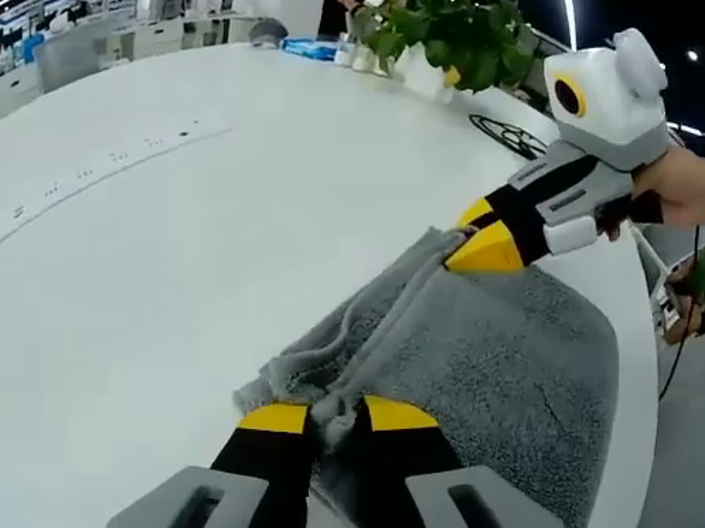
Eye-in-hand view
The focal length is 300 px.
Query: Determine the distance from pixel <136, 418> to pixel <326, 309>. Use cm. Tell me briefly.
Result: From pixel <136, 418> to pixel <326, 309> it is 12.3cm.
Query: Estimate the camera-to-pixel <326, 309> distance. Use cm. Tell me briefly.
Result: The distance from the camera to pixel <326, 309> is 17.3cm.
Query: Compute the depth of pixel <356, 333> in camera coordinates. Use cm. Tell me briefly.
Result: The camera is separated from pixel <356, 333> by 13.9cm.
